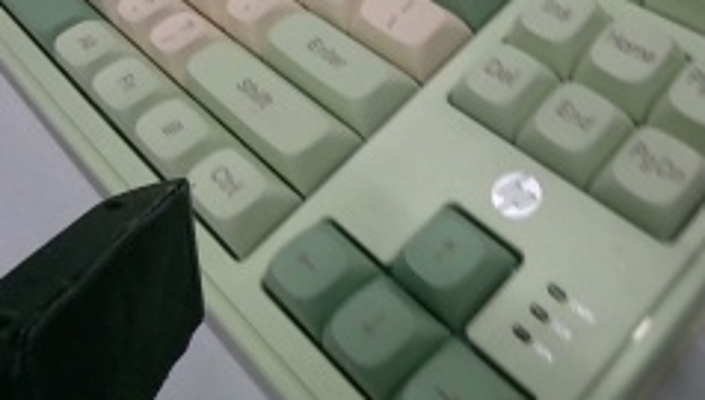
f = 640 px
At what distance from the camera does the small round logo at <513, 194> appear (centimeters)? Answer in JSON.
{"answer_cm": 12.4}
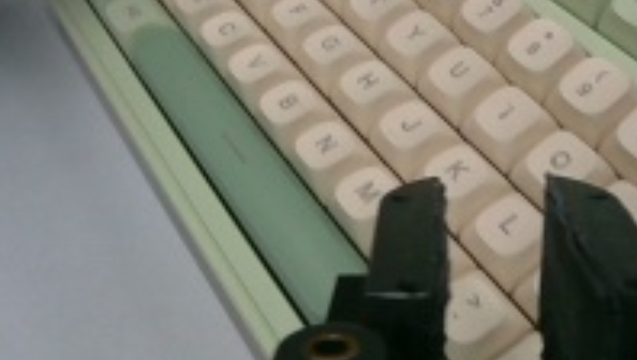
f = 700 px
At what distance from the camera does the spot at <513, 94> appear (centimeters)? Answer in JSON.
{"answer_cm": 16.1}
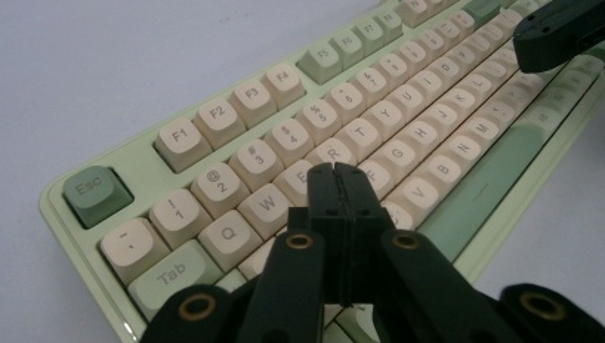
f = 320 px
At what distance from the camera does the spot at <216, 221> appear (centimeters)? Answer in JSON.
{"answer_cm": 12.6}
